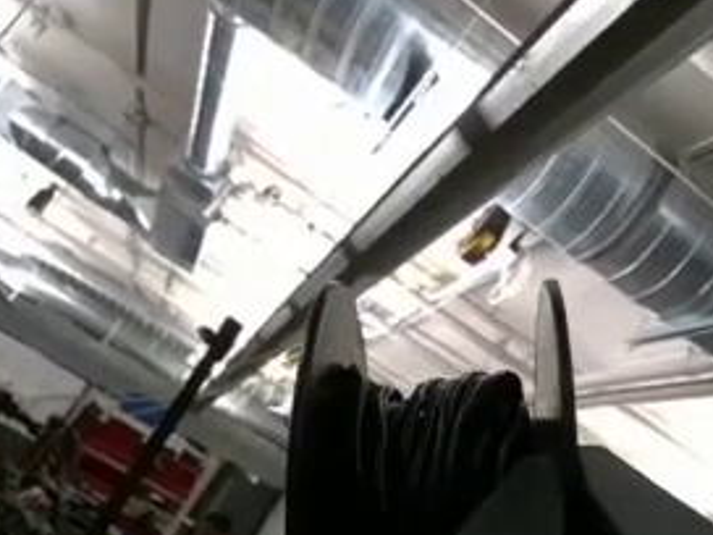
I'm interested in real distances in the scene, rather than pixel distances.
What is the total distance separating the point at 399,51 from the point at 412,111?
23.1 centimetres

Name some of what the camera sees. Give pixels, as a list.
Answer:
- reel (407,470)

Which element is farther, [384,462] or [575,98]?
[575,98]

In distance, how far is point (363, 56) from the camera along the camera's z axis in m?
2.677

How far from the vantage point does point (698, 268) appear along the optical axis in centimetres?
274.0

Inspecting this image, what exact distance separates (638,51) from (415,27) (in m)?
1.210

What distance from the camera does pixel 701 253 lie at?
272.9 cm

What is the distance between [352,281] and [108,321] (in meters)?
2.965

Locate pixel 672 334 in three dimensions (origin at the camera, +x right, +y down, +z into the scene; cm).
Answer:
(118.9, 24.8, 306.0)

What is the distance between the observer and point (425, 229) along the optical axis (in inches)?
101.32

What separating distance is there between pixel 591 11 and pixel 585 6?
31 millimetres

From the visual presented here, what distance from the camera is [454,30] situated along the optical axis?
2486 mm

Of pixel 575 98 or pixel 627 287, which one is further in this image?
pixel 627 287

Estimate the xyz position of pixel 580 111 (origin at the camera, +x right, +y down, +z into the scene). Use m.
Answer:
(0.438, -0.304, 1.639)

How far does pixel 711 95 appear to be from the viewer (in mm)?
2563

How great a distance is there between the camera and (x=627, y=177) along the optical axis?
269.9 cm

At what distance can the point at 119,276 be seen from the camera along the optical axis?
5916mm
